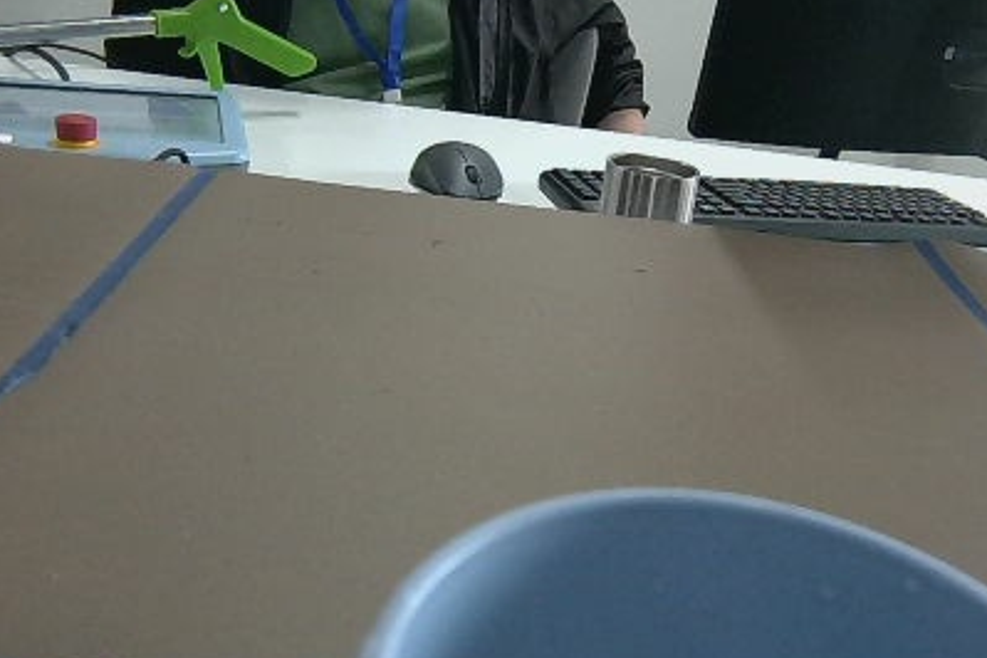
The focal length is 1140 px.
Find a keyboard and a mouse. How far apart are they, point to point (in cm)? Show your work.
Keyboard: pixel (852, 211), depth ≈ 107.5 cm
Mouse: pixel (451, 166), depth ≈ 98.4 cm
Offset in the image plane ≈ 36.5 cm
Depth offset = 107.5 - 98.4 = 9.1 cm
Straight-line distance = √(offset in the image plane² + depth offset²) = √(36.5² + 9.1²) = 37.6 cm
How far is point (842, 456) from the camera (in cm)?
40.6
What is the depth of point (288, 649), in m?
0.268
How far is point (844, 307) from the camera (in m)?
0.554
